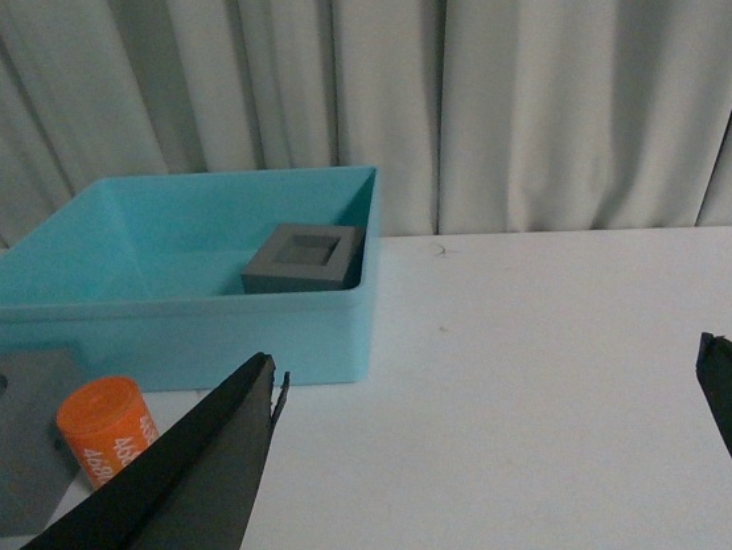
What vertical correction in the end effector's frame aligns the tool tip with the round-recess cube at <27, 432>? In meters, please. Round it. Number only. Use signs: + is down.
0.20

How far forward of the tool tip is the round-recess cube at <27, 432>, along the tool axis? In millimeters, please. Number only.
149

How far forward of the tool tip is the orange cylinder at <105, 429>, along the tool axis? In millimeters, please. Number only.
141

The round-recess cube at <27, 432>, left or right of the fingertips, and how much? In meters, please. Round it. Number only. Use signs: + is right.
-0.26

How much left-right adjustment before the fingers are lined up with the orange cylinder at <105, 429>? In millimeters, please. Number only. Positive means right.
-203

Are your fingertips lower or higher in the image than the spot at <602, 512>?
higher

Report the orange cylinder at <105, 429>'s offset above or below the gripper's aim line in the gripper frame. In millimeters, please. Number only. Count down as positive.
190

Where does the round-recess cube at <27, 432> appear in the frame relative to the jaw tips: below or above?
below

